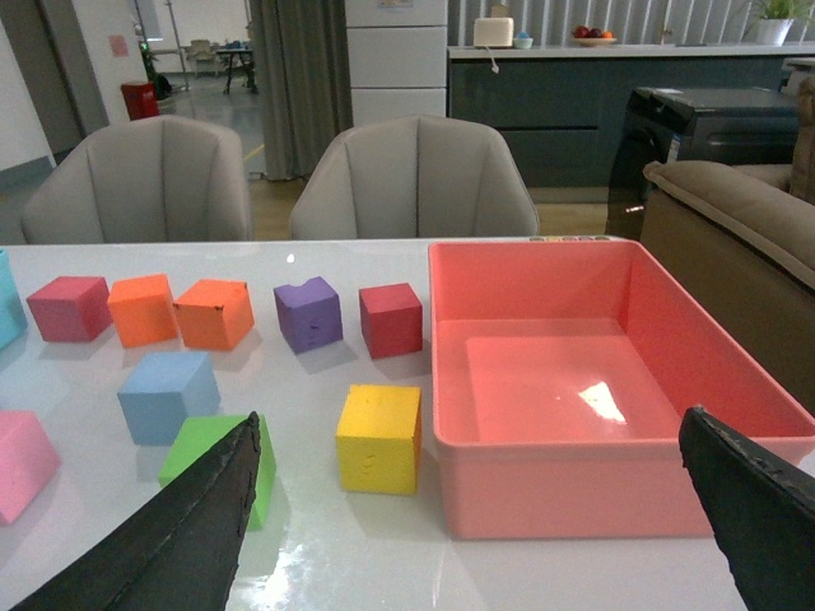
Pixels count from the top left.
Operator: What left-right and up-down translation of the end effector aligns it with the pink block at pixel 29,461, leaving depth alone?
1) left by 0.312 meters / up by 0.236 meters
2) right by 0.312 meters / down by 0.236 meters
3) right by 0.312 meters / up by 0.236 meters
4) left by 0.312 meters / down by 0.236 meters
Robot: 4)
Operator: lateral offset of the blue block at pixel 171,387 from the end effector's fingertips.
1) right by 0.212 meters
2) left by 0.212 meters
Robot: 2)
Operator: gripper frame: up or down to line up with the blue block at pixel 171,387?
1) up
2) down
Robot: 2)
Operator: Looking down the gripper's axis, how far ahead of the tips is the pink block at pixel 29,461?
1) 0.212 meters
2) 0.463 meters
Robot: 1)
